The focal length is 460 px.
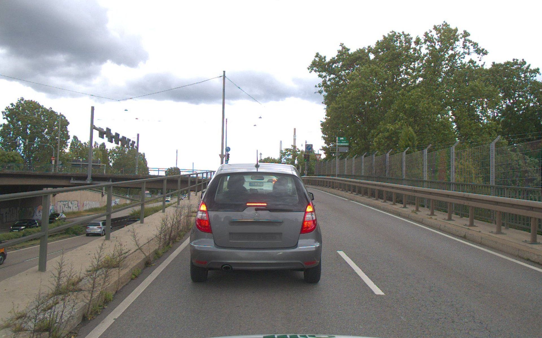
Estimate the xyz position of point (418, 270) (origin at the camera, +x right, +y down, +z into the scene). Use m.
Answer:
(2.24, 1.56, 7.13)

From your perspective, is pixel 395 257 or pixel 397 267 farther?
pixel 395 257

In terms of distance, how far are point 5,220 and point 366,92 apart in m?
54.2

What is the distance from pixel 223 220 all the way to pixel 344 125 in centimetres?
3913

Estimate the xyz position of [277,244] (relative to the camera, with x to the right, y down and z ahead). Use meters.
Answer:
(0.03, 0.93, 5.68)

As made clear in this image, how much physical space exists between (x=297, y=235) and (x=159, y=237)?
11.8 feet

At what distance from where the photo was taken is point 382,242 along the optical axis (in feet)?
32.3

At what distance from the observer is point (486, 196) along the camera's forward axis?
1080 centimetres

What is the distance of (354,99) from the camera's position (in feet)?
113

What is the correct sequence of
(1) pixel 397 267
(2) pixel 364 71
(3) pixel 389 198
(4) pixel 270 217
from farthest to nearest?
(2) pixel 364 71 > (3) pixel 389 198 > (1) pixel 397 267 > (4) pixel 270 217

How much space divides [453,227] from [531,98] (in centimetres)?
5332

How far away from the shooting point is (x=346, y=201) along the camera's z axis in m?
21.0

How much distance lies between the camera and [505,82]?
185 ft

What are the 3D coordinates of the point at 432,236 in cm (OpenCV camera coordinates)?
(370, 158, 1070)

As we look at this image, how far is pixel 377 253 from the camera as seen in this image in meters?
8.45

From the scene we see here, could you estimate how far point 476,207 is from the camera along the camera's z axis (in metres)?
11.7

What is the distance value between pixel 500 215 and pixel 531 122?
4893 centimetres

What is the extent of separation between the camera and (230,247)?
567 centimetres

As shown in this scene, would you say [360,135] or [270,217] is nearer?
[270,217]

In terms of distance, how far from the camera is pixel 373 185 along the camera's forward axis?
21255mm

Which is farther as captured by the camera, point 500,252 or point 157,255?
point 500,252

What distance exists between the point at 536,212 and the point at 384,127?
80.3ft

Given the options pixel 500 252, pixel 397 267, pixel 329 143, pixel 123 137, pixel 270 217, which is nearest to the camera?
pixel 270 217
